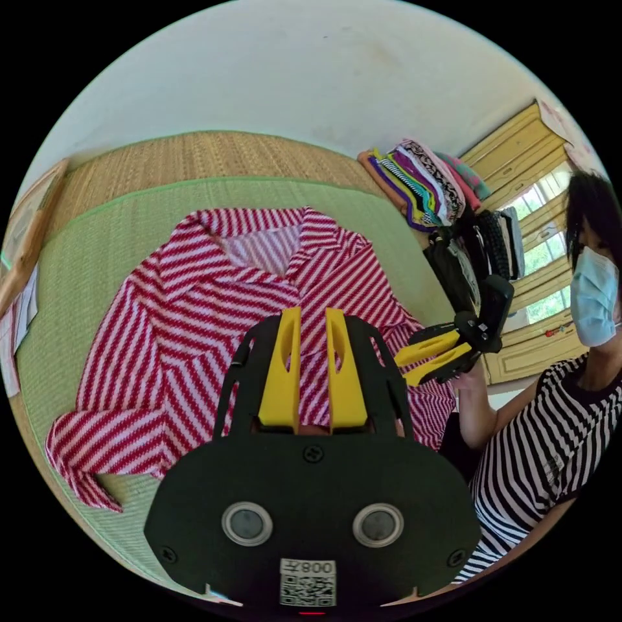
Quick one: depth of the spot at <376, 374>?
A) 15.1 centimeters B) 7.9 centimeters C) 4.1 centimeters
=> B
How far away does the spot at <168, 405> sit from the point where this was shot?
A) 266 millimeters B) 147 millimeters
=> B
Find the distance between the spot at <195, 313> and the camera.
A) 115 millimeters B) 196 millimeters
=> B
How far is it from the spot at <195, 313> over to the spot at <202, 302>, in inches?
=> 0.6 inches
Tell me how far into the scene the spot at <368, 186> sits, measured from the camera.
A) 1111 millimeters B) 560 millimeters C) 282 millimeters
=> B
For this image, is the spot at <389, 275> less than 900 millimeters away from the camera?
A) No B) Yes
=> B
